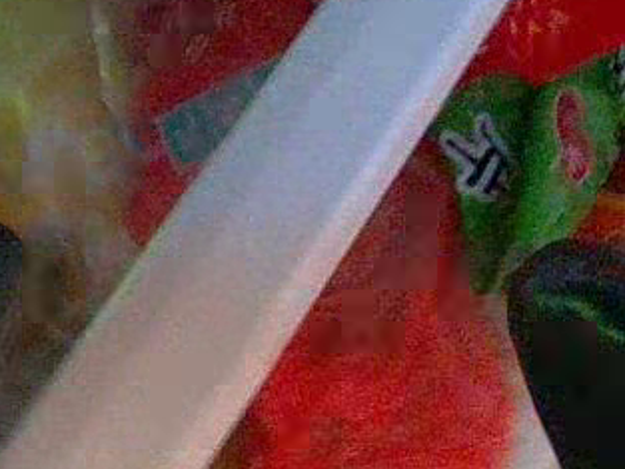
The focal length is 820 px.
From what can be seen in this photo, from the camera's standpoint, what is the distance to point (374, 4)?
0.14m

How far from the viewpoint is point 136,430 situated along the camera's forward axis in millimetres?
112

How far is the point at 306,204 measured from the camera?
12.5 centimetres

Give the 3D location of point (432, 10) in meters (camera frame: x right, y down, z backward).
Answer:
(0.020, -0.037, -0.138)

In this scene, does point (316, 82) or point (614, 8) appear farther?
point (614, 8)

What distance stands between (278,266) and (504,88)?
121 mm

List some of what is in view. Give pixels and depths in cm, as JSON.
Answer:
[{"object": "white drawer rail", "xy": [314, 166], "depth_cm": 12.8}, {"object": "red snack packets", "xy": [374, 448], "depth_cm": 22.0}]

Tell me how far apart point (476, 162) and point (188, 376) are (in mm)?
129

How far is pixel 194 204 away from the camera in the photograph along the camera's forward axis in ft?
0.42

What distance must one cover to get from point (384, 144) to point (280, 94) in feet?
0.07

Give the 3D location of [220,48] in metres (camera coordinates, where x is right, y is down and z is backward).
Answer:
(-0.024, -0.049, -0.211)

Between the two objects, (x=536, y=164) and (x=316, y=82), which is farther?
(x=536, y=164)

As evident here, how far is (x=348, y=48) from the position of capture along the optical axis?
13.7cm

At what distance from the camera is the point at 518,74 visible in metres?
0.22

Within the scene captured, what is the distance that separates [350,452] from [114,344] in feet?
0.38

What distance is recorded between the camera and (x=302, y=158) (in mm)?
129

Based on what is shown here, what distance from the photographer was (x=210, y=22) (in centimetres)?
21.4
